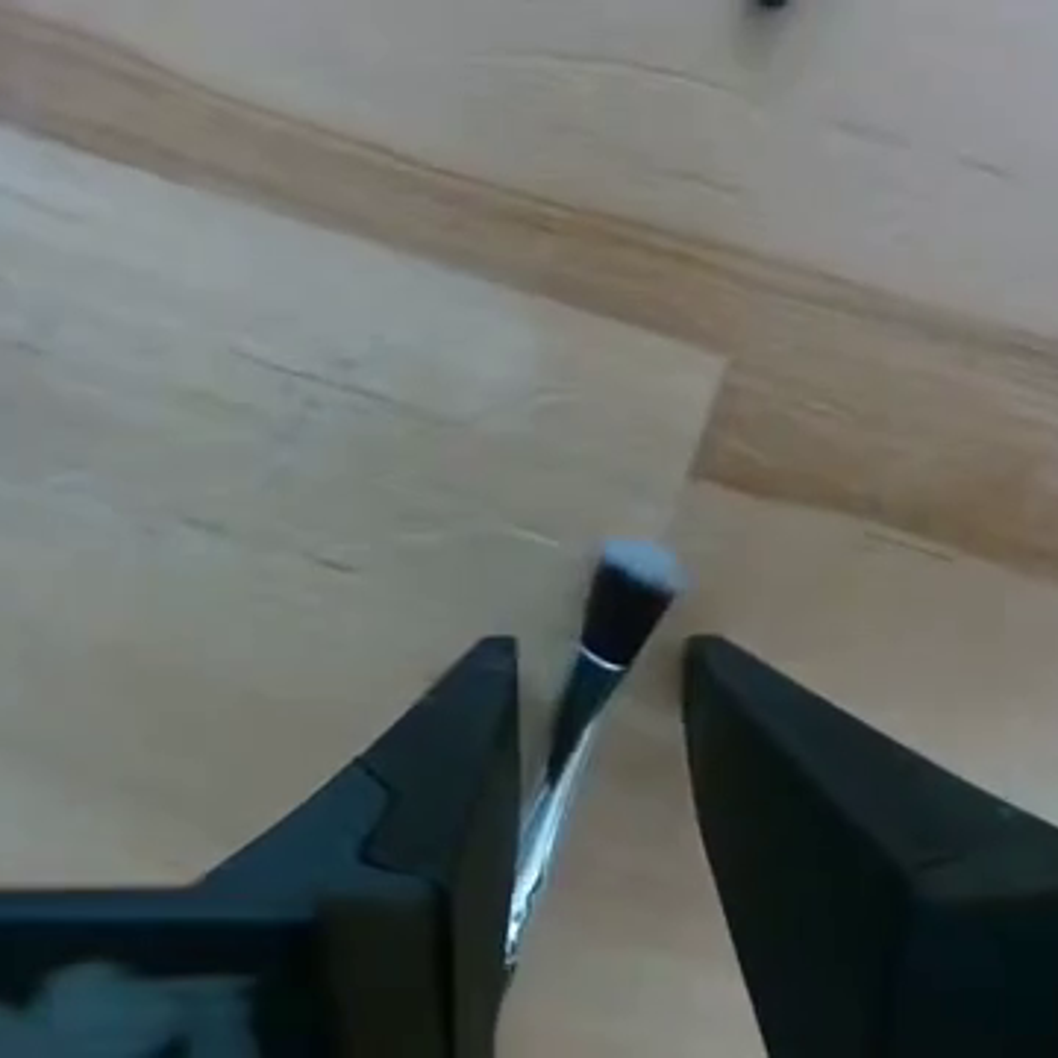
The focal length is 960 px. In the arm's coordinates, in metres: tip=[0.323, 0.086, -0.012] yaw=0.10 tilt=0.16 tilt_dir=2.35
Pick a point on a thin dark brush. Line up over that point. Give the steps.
Thin dark brush: pixel (609, 630)
Where the gripper would land: (622, 682)
Gap right in the image ~ -0.002 m
Gap up in the image ~ 0.006 m
Image right, in the arm's axes = (cos(yaw), sin(yaw)) = (cos(0.10), sin(0.10)) = (0.995, 0.100)
Image up, in the arm's axes = (-sin(yaw), cos(yaw)) = (-0.100, 0.995)
Move = gap right * image right + gap up * image up = -0.002 * (0.995, 0.100) + 0.006 * (-0.100, 0.995) = (-0.003, 0.006) m
New position = tip + move = (0.323, 0.086) + (-0.003, 0.006) = (0.320, 0.092) m
Length of the move = sqrt((-0.003)**2 + 0.006**2) = 0.007 m
Lined up before the move (within 0.02 m)? 0.007 < 0.02, so yes
